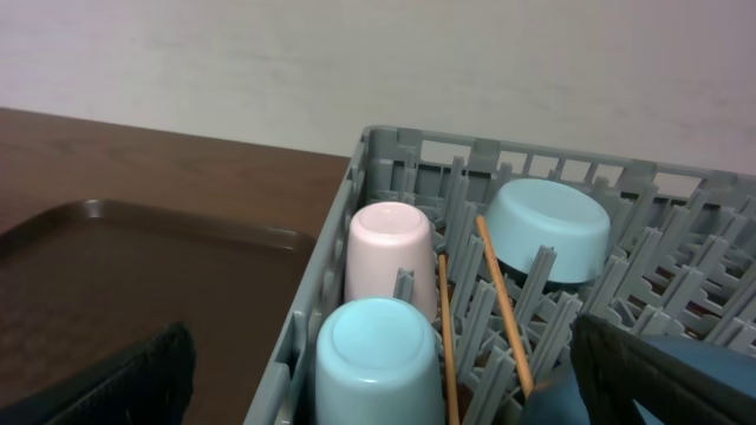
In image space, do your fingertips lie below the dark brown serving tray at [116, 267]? yes
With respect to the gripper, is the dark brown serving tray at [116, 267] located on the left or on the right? left
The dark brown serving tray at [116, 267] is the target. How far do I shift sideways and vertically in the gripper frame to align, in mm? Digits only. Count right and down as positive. [-237, 120]
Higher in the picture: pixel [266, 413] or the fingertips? the fingertips
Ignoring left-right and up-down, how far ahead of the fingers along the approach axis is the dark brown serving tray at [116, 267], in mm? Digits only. 220
